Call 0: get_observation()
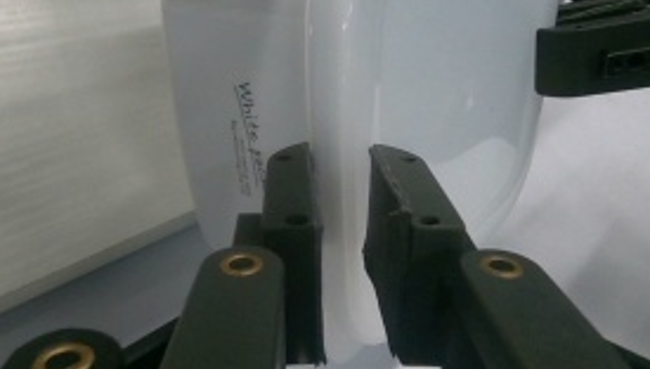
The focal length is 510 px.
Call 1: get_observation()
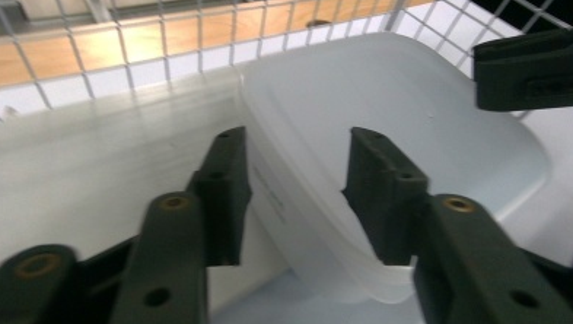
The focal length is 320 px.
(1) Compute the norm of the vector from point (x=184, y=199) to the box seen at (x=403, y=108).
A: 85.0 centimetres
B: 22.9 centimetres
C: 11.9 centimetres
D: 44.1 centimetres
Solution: C: 11.9 centimetres
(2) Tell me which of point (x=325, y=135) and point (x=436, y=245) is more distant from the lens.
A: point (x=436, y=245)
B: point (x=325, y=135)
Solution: B: point (x=325, y=135)
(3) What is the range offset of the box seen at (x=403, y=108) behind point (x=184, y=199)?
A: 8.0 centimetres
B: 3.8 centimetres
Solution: A: 8.0 centimetres
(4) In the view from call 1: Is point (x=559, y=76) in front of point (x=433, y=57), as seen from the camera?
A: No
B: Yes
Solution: B: Yes
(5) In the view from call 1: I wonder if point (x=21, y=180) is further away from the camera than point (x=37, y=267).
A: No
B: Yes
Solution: B: Yes
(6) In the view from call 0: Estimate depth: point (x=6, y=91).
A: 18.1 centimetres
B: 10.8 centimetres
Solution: A: 18.1 centimetres
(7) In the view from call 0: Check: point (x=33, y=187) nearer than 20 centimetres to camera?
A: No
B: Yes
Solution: B: Yes
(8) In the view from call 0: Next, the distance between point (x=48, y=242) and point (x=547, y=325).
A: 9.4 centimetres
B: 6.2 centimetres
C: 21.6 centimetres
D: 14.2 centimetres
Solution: D: 14.2 centimetres
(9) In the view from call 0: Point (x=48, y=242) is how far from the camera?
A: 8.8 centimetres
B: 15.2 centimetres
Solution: B: 15.2 centimetres
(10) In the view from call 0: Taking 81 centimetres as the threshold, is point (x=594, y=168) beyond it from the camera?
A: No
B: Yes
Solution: A: No
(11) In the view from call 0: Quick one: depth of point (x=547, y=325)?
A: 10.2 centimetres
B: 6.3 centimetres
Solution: B: 6.3 centimetres
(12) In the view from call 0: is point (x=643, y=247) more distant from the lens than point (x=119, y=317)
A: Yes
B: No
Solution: A: Yes
